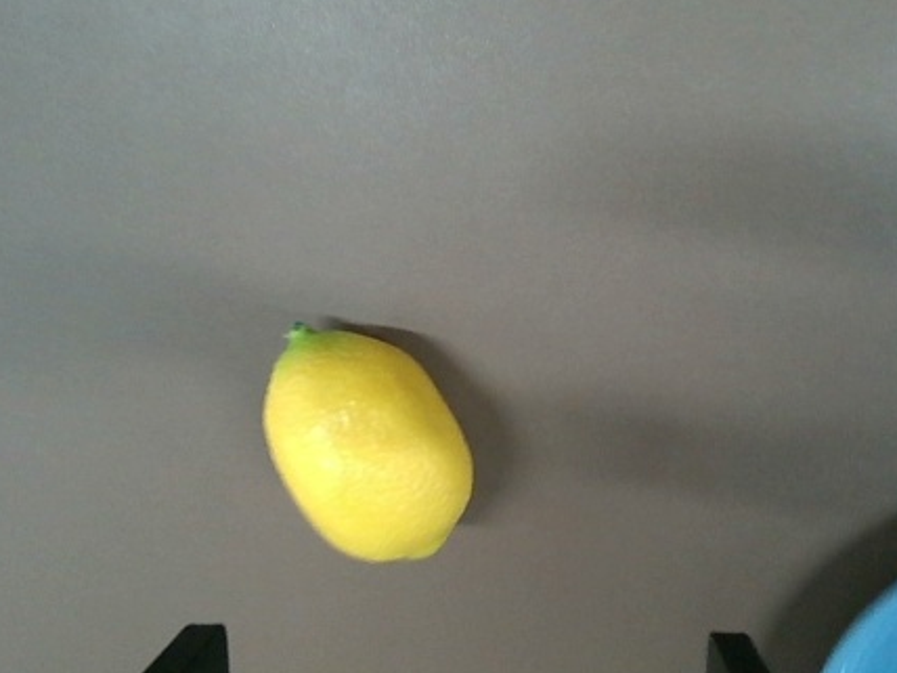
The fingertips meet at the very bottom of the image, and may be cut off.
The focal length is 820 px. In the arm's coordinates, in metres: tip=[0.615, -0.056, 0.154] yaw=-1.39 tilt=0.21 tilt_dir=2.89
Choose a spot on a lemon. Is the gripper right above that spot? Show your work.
Lemon: pixel (367, 447)
Going straight down, the gripper lands at: (528, 412)
Offset right in the picture ≈ -0.048 m
Offset up in the picture ≈ 0.007 m (measured parallel to the ground, though from here the point appears below the landing spot)
Picture right, in the arm's axes = (cos(yaw), sin(yaw)) = (cos(-1.39), sin(-1.39)) = (0.180, -0.984)
Picture up, in the arm's axes = (-sin(yaw), cos(yaw)) = (0.984, 0.180)
Move = offset right × picture right + offset up × picture up = -0.048 × (0.180, -0.984) + 0.007 × (0.984, 0.180) = (-0.002, 0.048) m
New position = tip + move = (0.615, -0.056) + (-0.002, 0.048) = (0.613, -0.008) m
Length of the move = √((-0.002)² + 0.048²) = 0.048 m
Lined up (within 0.02 m)? 0.048 ≥ 0.02, so no
